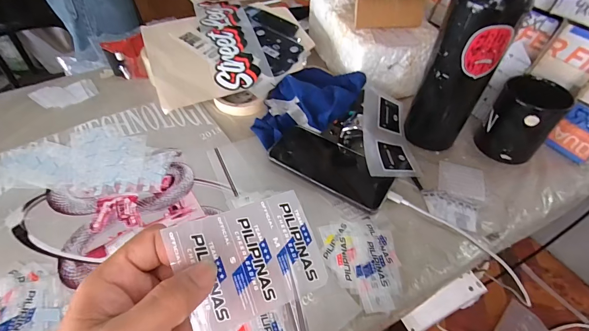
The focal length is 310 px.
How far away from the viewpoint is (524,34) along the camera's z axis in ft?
1.518

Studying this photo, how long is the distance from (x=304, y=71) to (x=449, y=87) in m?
0.226

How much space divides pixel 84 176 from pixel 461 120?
1.751 feet

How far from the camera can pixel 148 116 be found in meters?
0.519

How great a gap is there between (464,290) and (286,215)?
13.87 inches

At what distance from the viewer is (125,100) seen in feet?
1.784

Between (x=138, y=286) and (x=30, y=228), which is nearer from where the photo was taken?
(x=138, y=286)

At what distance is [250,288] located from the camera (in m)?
0.193

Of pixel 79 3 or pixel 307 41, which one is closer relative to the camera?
pixel 307 41

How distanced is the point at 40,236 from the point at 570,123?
2.350ft

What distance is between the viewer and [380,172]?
0.426 meters

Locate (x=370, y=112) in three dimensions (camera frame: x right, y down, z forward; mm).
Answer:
(112, -78, 463)

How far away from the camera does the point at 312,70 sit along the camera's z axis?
1.738 ft

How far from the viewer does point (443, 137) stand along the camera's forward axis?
18.42 inches

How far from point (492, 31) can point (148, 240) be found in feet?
1.259

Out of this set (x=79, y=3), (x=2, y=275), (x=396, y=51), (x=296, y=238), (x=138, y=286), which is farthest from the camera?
(x=79, y=3)

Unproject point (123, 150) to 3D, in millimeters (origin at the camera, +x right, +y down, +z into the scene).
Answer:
(-254, -23, 467)

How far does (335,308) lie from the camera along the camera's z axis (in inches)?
12.49

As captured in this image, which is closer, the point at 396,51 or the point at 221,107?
the point at 396,51

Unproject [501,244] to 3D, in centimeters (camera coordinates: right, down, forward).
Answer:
(24.8, 9.5, 37.7)

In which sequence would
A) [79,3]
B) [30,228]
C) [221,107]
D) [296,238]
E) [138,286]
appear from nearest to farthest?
[138,286]
[296,238]
[30,228]
[221,107]
[79,3]

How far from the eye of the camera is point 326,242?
14.52 inches

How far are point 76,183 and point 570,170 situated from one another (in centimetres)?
69.9
